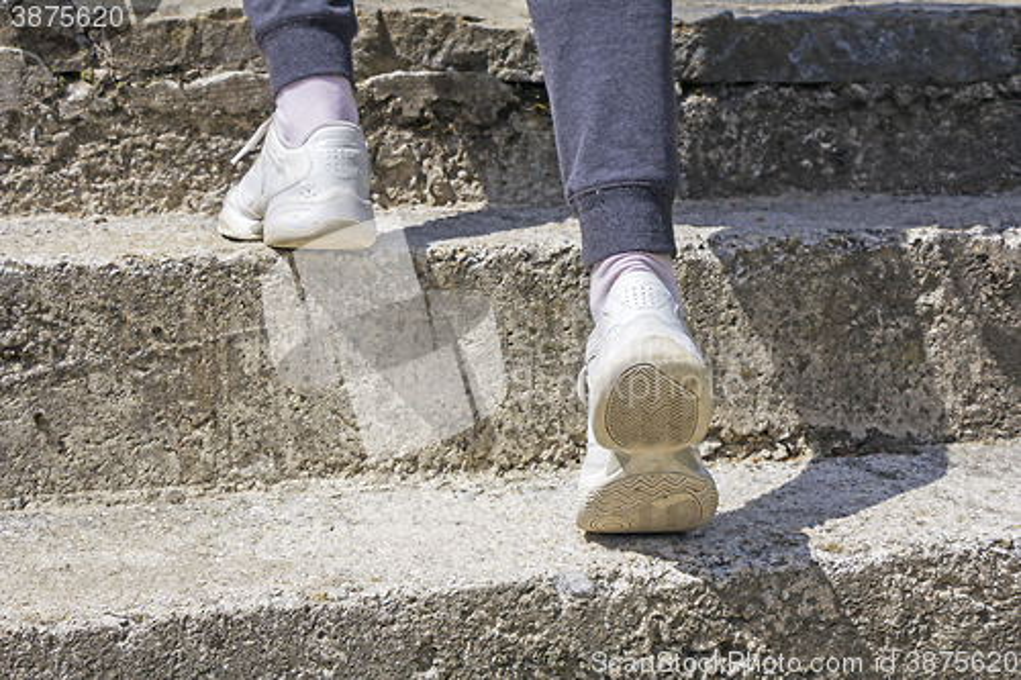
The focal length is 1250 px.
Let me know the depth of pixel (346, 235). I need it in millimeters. about 1073 millimeters
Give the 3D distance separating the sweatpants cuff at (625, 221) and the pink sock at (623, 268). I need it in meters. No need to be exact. about 0.04 meters
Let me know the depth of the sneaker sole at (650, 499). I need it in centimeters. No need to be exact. about 92 centimeters
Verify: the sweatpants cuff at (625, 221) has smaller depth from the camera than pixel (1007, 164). yes
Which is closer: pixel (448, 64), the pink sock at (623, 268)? the pink sock at (623, 268)
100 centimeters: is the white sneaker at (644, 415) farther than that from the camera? no
